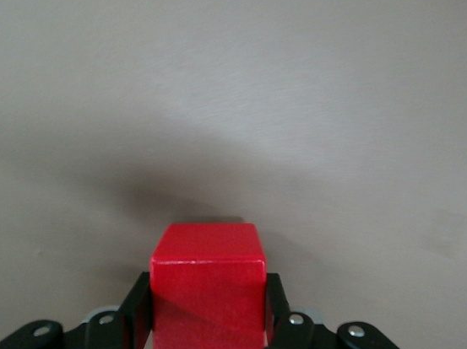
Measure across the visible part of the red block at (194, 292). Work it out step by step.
Real size ≈ 4.9 cm
Edge pixels: (152, 292), (264, 292)
Size in pixels = 264 − 152 = 112 px
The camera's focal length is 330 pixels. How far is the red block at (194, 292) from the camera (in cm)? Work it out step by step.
Distance = focal length × real size ÷ size in pixels = 330 × 4.9 ÷ 112 = 14.4 cm
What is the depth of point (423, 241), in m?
0.206
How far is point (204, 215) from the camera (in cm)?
19.7
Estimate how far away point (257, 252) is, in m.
0.146
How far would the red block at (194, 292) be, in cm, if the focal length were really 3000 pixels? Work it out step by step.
Distance = focal length × real size ÷ size in pixels = 3000 × 4.9 ÷ 112 = 131.3 cm
